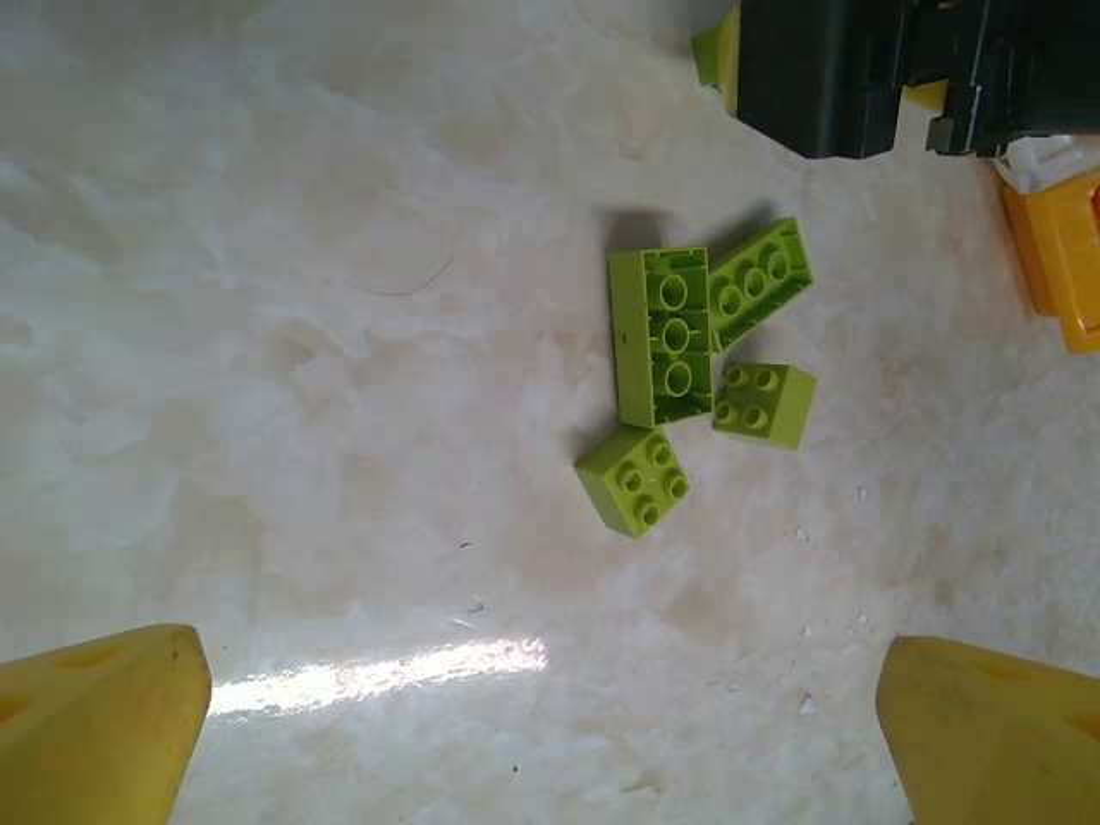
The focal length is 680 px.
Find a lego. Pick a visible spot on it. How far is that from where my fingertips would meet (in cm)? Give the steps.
Where the fingertips would meet: at (544, 665), depth ≈ 9.4 cm
Lego: at (631, 476), depth ≈ 24.9 cm
Forward = object depth - fingertip depth = 24.9 - 9.4 = 15.5 cm
Right of the fingertips ≈ 3.3 cm
Down from the fingertips ≈ -1.3 cm
Straight-line distance = sqrt(forward^2 + right^2 + down^2) = sqrt(15.5^2 + 3.3^2 + (-1.3)^2) = 15.9 cm
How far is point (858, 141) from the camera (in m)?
0.20
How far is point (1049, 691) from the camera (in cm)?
7.3
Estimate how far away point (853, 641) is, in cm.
37.2
